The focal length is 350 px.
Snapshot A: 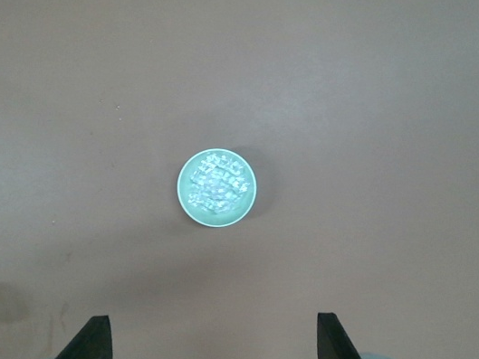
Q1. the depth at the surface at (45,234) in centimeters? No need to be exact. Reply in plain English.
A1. The camera depth at the surface at (45,234) is 66 centimetres.

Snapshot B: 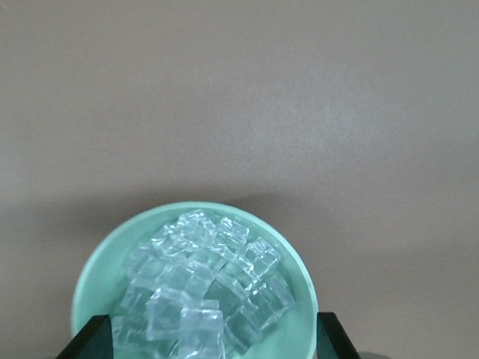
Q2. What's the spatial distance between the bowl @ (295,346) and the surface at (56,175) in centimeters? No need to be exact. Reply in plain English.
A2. The segment joining the bowl @ (295,346) and the surface at (56,175) has a length of 19 centimetres.

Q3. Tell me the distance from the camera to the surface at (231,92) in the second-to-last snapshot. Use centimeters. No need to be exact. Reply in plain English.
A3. The distance from the camera to the surface at (231,92) in the second-to-last snapshot is 64 centimetres.

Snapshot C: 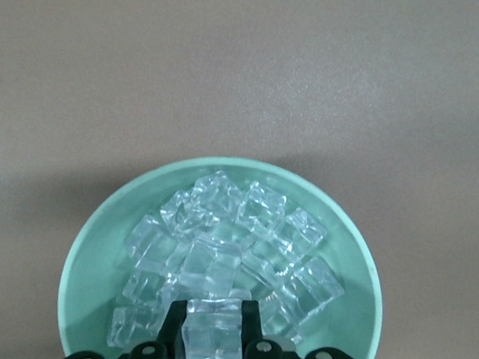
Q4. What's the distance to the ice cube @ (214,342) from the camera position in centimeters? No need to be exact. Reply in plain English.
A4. From the lens, the ice cube @ (214,342) is about 15 centimetres away.

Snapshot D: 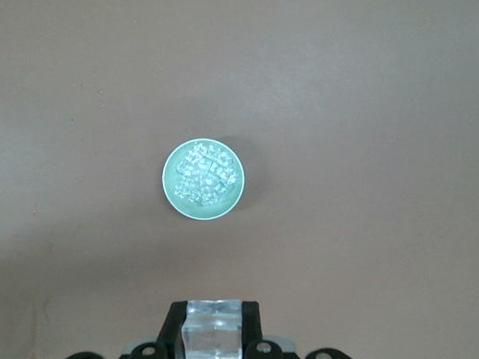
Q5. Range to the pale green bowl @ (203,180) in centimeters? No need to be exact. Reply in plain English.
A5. Measured from the camera, the pale green bowl @ (203,180) is 60 centimetres away.

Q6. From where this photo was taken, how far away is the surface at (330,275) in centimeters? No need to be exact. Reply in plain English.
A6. Measured from the camera, the surface at (330,275) is 65 centimetres away.

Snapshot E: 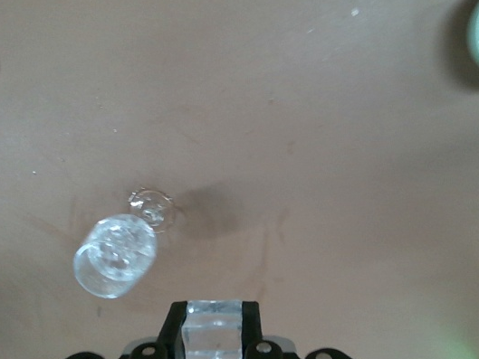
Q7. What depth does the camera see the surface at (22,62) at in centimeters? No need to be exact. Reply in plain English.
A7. The camera is separated from the surface at (22,62) by 50 centimetres.

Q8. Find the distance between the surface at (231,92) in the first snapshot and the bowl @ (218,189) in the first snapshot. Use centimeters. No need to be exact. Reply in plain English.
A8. The distance from the surface at (231,92) in the first snapshot to the bowl @ (218,189) in the first snapshot is 18 centimetres.

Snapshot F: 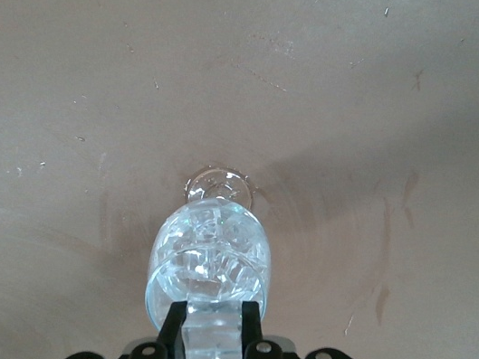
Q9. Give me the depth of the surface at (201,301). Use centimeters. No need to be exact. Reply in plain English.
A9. The distance between the lens and the surface at (201,301) is 16 centimetres.

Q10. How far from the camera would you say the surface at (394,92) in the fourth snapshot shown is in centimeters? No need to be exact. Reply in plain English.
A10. The camera sees the surface at (394,92) in the fourth snapshot shown at a depth of 61 centimetres.

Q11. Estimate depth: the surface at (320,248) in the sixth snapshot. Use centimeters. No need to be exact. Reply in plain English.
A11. The surface at (320,248) in the sixth snapshot has a depth from the camera of 38 centimetres.

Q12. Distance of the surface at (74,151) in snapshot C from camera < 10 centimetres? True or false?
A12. False

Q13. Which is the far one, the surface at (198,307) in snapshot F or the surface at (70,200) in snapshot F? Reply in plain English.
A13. Of the surface at (198,307) in snapshot F and the surface at (70,200) in snapshot F, the more remote from the camera is the surface at (70,200) in snapshot F.

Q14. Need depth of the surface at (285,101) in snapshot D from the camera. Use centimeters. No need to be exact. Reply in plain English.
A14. Relative to the camera, the surface at (285,101) in snapshot D sits at a depth of 61 centimetres.

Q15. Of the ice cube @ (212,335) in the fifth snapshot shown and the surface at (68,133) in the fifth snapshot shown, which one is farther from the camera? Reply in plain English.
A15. Between the surface at (68,133) in the fifth snapshot shown and the ice cube @ (212,335) in the fifth snapshot shown, the object deeper in the scene is the surface at (68,133) in the fifth snapshot shown.

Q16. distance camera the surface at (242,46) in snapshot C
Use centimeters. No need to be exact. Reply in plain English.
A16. In camera coordinates, the surface at (242,46) in snapshot C has a depth of 18 centimetres.

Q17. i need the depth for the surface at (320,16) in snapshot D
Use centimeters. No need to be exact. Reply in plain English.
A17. The camera is separated from the surface at (320,16) in snapshot D by 59 centimetres.

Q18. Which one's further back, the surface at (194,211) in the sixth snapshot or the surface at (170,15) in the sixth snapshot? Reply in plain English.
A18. Seen from the camera, of the surface at (194,211) in the sixth snapshot and the surface at (170,15) in the sixth snapshot the further one is the surface at (170,15) in the sixth snapshot.

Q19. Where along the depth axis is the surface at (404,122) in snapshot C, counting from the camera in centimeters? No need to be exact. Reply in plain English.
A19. Seen from the camera, the surface at (404,122) in snapshot C lies at a depth of 19 centimetres.

